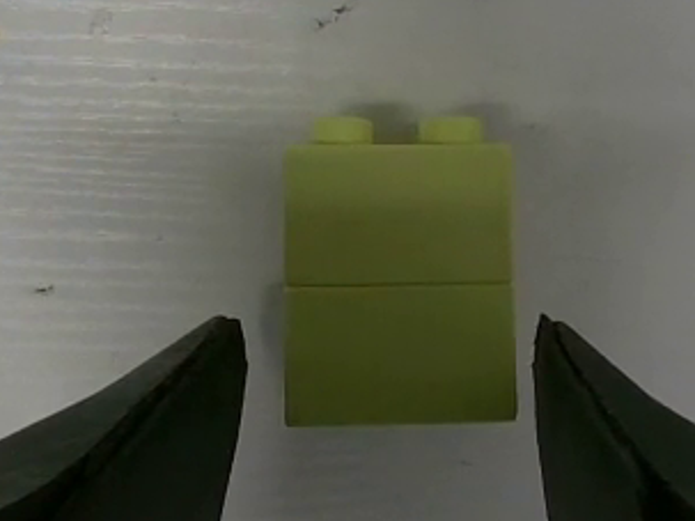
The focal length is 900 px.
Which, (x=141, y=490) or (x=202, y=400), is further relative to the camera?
(x=202, y=400)

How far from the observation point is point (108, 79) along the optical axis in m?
0.148

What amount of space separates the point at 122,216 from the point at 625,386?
0.090 meters

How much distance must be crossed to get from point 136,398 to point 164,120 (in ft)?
0.188

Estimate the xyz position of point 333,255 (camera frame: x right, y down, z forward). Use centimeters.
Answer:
(-0.2, -0.1, 12.2)

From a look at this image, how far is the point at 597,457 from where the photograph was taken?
0.320 feet

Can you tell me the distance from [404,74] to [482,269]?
4.2 centimetres

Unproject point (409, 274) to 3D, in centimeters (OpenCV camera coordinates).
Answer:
(0.8, 0.2, 12.1)

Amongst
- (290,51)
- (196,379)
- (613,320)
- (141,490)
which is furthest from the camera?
(613,320)

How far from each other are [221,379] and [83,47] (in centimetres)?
5.7

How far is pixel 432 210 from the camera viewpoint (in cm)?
12.1

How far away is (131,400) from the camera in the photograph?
0.356 ft

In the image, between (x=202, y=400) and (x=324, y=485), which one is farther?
(x=324, y=485)

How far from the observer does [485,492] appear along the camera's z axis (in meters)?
0.183

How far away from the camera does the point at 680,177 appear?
0.155 m

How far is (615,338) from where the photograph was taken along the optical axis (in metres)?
0.168

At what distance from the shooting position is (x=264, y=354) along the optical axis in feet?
0.556

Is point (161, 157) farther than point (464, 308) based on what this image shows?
Yes

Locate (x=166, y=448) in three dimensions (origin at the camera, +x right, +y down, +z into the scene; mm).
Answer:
(-22, 23, 112)

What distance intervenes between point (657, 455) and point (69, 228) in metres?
0.109

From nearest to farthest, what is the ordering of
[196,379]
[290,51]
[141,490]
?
[141,490], [196,379], [290,51]

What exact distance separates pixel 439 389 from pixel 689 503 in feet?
0.167

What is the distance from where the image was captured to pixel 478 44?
0.145 m
